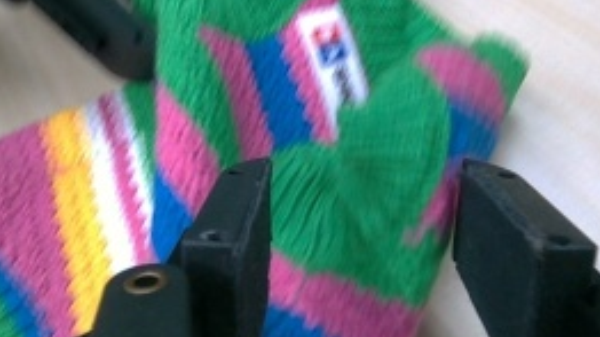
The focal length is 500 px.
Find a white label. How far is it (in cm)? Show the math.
Pixel: (321, 26)
Edges: (315, 72), (358, 58)
Size in the image = sqrt((358 - 315)^2 + (72 - 58)^2) = 45 px
Physical size: about 1.5 cm
Distance from the camera = focal length * physical size / size in the image = 500 * 1.5 / 45 = 16.7 cm
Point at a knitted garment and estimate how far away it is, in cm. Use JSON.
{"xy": [317, 76], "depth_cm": 15.6}
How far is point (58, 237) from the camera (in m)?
0.160
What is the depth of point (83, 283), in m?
0.149
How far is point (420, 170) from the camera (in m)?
0.112
